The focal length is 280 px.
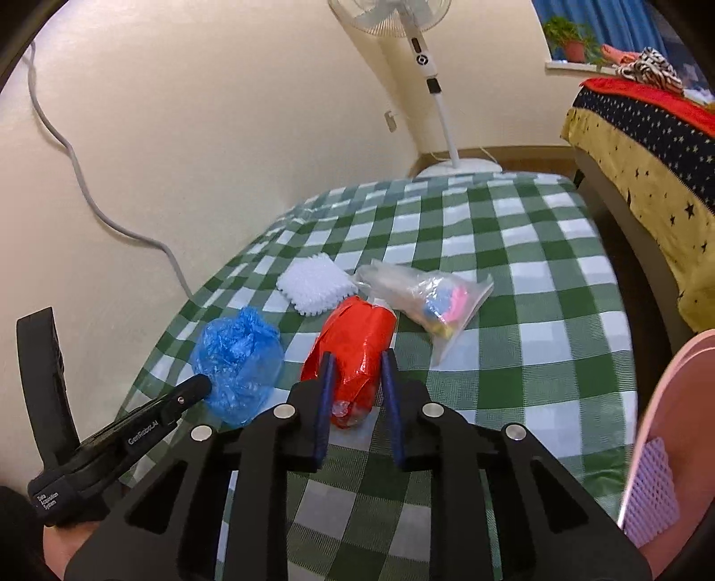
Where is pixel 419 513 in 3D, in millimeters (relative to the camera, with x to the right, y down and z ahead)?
(31, 110, 102)

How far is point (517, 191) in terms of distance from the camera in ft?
0.850

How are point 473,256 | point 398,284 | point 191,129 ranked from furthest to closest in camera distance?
point 191,129 → point 473,256 → point 398,284

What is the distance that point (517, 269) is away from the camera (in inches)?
7.40

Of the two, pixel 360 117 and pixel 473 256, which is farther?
pixel 360 117

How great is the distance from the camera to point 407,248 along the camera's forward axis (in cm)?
27.2

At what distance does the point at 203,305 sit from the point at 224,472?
319mm

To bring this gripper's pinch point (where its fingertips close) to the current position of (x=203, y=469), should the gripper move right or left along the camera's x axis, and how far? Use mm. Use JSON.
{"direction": "left", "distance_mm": 39}

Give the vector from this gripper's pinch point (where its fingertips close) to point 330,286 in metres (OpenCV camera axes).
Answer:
(-0.025, -0.043, 0.117)

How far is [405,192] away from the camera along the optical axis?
1.133 ft

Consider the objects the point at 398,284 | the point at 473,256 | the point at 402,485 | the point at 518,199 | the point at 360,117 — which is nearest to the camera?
the point at 402,485

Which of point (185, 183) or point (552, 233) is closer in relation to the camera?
point (552, 233)

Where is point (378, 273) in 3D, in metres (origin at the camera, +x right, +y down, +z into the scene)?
(0.015, -0.014, 0.190)

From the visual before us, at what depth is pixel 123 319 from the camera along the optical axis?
256 millimetres

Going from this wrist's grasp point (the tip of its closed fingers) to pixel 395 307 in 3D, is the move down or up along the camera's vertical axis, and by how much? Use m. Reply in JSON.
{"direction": "up", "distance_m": 0.027}

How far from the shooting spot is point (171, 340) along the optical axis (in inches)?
11.11

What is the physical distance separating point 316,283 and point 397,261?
0.264 ft

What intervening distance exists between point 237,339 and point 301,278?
0.096m

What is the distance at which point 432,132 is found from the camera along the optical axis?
45.33 inches

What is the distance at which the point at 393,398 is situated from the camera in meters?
0.087

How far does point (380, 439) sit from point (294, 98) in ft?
2.178

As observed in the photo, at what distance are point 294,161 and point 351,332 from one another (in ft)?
1.706

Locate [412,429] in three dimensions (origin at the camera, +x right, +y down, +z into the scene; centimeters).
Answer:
(1.6, 3.9, 7.1)

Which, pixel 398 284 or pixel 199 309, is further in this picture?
pixel 199 309

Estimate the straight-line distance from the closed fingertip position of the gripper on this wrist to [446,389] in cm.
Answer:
5.9

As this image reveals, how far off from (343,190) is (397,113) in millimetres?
885

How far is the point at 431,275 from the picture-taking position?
7.25 inches
